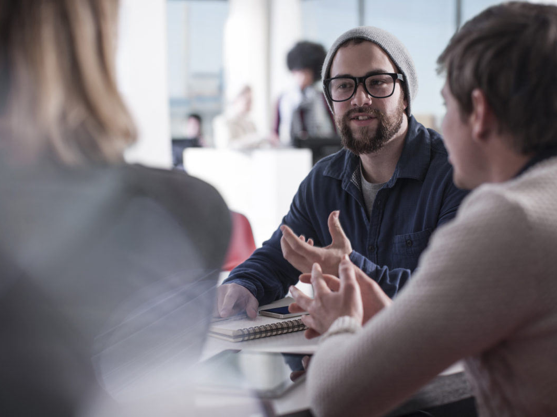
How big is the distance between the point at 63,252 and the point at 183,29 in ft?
34.2

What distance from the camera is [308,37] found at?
11.2m

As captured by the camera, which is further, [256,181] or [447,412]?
[256,181]

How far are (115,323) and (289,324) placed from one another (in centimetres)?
55

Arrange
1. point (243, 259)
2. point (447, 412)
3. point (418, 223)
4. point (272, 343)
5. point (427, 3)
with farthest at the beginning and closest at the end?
point (427, 3) → point (243, 259) → point (418, 223) → point (272, 343) → point (447, 412)

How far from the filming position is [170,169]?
31.0 inches

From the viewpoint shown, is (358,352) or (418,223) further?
(418,223)

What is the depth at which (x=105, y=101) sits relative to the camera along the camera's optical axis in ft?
2.29

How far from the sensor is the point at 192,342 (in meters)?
0.89

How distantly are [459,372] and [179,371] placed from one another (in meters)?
0.50

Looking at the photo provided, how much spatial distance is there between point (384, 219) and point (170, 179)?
106 cm

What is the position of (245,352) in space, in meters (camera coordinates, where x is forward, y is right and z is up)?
(1.09, -0.07, -0.29)

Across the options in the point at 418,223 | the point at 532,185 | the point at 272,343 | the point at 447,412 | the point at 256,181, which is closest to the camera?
the point at 532,185

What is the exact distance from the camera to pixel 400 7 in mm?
9980

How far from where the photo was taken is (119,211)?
72cm

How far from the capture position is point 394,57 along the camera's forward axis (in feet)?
6.07

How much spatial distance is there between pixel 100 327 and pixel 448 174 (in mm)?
1208

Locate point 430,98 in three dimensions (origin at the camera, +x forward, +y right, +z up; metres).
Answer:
(9.19, 2.56, 1.86)

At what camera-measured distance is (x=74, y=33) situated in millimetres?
690

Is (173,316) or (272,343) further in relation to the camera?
(272,343)

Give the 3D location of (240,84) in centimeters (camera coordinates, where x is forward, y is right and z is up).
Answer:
(1066, -74, 242)

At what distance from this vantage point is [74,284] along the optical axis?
700 mm

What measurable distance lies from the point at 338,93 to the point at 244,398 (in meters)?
1.29
